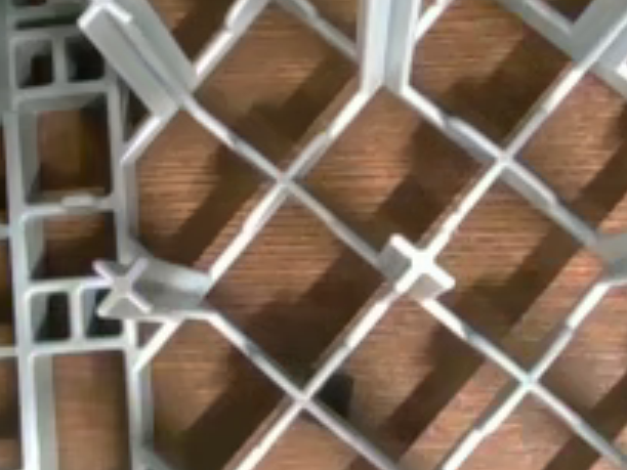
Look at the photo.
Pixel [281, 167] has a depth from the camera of 27.1 centimeters.
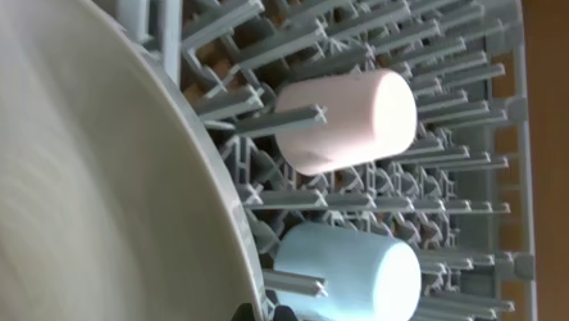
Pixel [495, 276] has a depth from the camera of 52.1 centimeters.
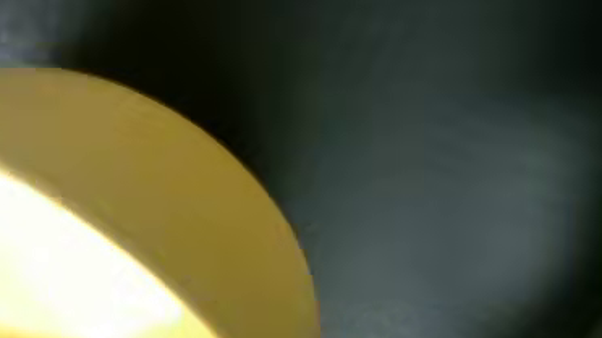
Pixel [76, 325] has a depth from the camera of 12.0 centimeters.
